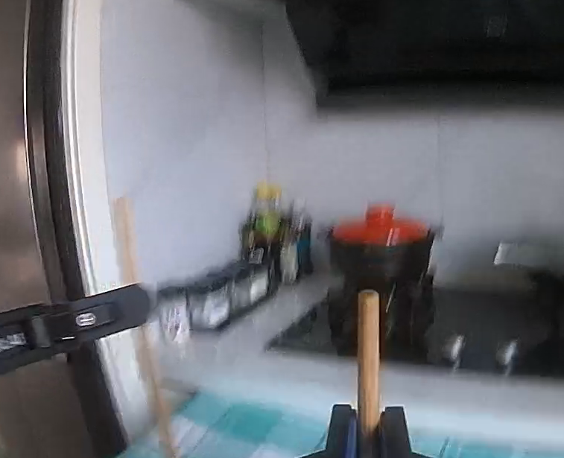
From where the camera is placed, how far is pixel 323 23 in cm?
94.4

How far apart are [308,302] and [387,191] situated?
0.359 meters

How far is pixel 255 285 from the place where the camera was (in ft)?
3.475

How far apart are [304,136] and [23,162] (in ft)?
2.364

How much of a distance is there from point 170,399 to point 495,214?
0.840m

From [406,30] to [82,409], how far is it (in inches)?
42.53

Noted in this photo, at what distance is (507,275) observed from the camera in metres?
1.018

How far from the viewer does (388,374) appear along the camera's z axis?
0.673 m

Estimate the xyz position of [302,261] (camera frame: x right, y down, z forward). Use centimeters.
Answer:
(5.3, 8.4, 120.0)

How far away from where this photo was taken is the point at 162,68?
2.978 ft

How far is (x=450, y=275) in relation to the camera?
1.093 metres

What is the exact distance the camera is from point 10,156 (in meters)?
0.883

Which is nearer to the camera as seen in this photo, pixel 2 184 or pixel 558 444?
pixel 558 444

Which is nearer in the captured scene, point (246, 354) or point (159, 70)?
point (246, 354)

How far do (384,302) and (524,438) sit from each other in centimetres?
40.9

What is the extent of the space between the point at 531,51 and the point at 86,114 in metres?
0.850

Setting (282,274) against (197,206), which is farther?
(282,274)

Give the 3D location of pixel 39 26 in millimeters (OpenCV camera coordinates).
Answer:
(-487, -406, 745)

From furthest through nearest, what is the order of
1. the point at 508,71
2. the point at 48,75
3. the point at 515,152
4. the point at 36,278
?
the point at 515,152 > the point at 36,278 > the point at 508,71 > the point at 48,75

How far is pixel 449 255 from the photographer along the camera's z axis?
3.568ft

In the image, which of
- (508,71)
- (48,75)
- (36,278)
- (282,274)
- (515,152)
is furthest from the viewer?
(282,274)

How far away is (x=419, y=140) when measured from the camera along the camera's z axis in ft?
3.561

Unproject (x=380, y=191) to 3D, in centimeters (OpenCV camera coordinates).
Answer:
(24.9, -10.0, 115.6)
